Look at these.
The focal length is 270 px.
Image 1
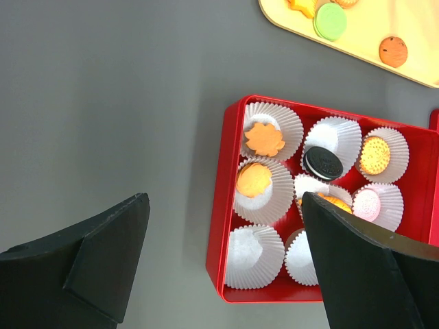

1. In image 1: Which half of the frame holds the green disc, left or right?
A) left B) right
B) right
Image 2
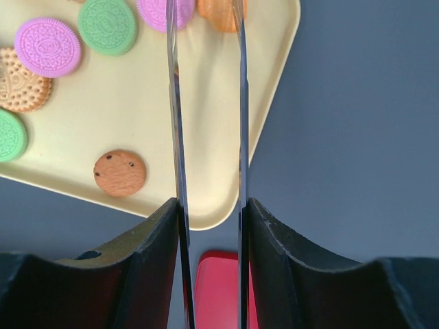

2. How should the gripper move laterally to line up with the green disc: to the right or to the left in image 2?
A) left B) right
A) left
